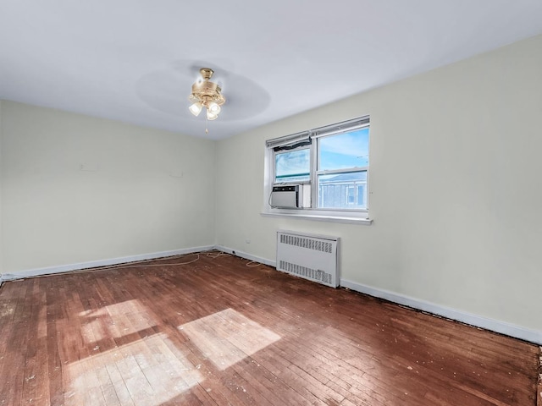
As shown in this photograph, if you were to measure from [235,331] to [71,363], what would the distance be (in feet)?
3.71

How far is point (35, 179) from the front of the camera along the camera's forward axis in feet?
11.2

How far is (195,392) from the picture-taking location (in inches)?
55.9

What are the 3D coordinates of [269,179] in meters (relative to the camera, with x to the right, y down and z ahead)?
(-0.02, -0.41, 4.27)

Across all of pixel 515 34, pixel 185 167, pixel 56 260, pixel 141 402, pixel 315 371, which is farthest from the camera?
pixel 185 167

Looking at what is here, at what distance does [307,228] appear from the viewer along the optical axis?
11.6ft

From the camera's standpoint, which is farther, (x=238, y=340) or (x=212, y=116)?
(x=212, y=116)

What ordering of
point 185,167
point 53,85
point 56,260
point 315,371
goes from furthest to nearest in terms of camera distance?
point 185,167 > point 56,260 > point 53,85 > point 315,371

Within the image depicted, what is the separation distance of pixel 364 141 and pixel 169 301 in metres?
2.99

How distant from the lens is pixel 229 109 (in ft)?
11.2

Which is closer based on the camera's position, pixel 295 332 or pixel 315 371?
pixel 315 371

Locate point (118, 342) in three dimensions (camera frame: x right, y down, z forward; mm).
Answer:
(-1196, 1096, 1903)

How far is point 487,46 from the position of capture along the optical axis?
6.69 feet

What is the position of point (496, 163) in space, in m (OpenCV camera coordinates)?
(1.91, -0.33, 2.06)

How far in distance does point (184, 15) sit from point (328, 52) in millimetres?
1177

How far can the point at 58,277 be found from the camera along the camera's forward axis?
11.2ft

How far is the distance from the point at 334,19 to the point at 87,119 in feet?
12.8

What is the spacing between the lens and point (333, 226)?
323 cm

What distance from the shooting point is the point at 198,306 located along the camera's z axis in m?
2.56

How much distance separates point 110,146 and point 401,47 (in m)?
4.23

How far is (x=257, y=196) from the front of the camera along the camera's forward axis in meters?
4.35

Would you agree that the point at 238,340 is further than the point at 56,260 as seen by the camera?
No

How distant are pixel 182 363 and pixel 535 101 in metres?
3.29
